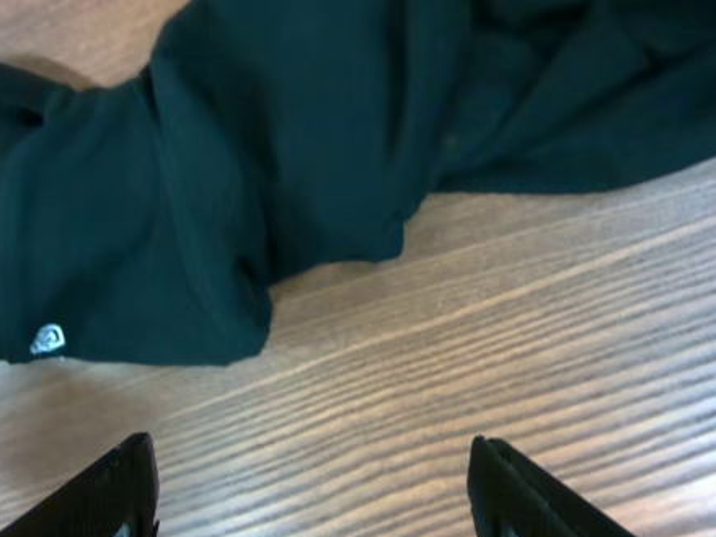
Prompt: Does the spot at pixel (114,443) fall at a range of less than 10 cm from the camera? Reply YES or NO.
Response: NO.

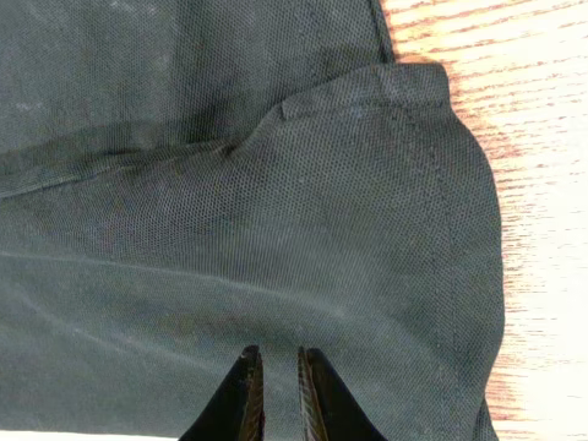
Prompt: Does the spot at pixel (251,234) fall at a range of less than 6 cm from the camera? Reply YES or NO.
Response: NO.

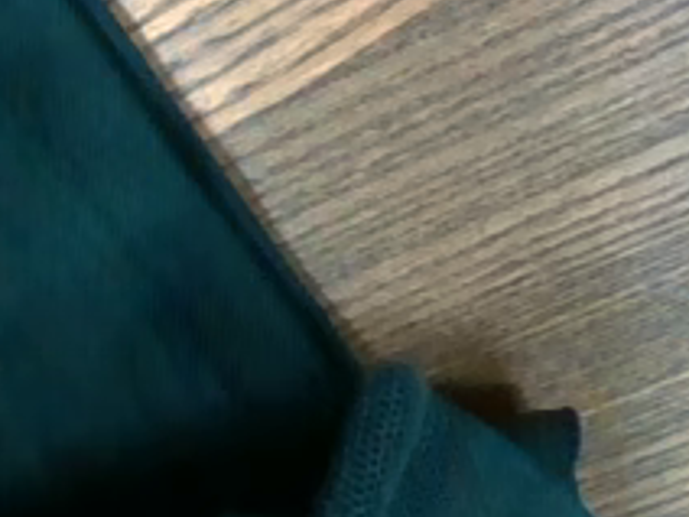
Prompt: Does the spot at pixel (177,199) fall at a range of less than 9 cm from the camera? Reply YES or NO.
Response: NO.

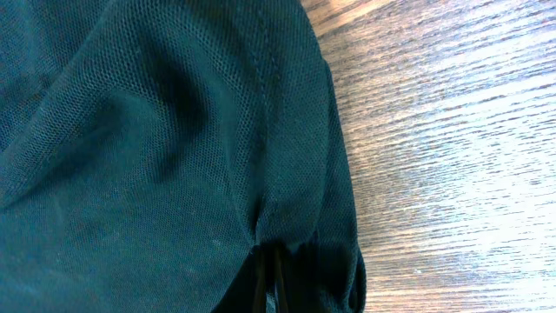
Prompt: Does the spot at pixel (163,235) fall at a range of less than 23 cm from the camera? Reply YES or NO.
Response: YES.

